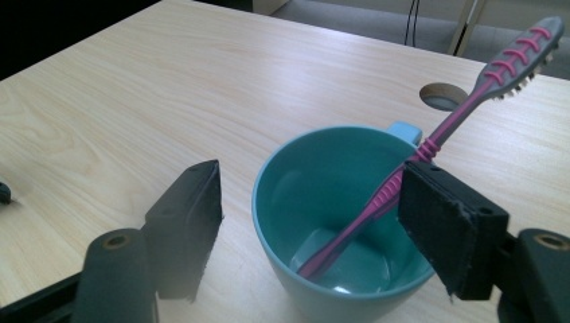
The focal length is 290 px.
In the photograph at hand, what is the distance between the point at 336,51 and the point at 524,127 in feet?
0.76

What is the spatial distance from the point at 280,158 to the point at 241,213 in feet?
0.36

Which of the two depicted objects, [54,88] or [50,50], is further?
[50,50]

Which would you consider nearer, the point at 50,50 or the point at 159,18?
the point at 159,18

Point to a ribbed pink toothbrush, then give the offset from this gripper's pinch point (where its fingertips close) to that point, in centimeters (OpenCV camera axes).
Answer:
(432,143), offset (5.4, -1.4, 1.2)

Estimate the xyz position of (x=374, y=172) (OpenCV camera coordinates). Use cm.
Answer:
(5.2, 0.7, 16.8)

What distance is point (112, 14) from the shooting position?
950 millimetres

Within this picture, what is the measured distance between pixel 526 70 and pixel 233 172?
22.2 centimetres

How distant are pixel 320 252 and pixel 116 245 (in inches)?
5.09

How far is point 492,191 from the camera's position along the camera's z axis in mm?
238

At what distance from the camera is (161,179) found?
0.28 m

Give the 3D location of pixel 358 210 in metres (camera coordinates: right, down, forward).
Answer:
(0.049, 0.033, 0.194)

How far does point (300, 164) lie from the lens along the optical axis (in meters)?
0.16

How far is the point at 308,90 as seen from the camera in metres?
0.35

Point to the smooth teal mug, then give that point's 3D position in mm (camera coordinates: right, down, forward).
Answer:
[316, 202], at (21, 28, 196)

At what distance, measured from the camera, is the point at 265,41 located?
0.44 metres

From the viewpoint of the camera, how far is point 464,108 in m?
0.12

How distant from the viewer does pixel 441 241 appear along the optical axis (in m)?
0.08

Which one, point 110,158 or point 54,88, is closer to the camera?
point 110,158
